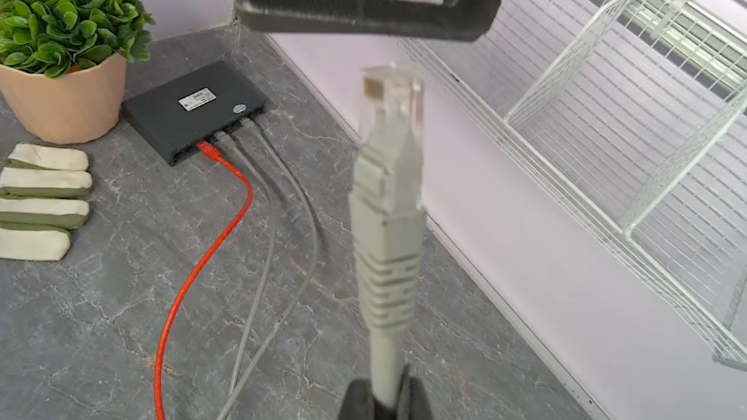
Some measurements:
The range from the camera to the work glove at pixel (5, 210) is 48 cm.
The maximum extent of the black box at pixel (177, 115) is roughly 16 cm.
